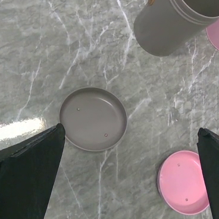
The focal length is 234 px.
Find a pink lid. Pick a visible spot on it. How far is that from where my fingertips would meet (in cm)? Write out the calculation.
Where the fingertips would meet: at (130, 132), depth: about 14.9 cm
Pink lid: at (183, 181), depth: about 44.1 cm
Ahead = object depth - fingertip depth = 44.1 - 14.9 = 29.2 cm
Right of the fingertips: about 8.8 cm
Down from the fingertips: about 12.9 cm
Total distance = sqrt(ahead^2 + right^2 + down^2) = sqrt(29.2^2 + 8.8^2 + 12.9^2) = 33.1 cm
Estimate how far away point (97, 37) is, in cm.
43.7
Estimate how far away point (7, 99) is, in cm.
36.2
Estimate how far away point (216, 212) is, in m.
0.111
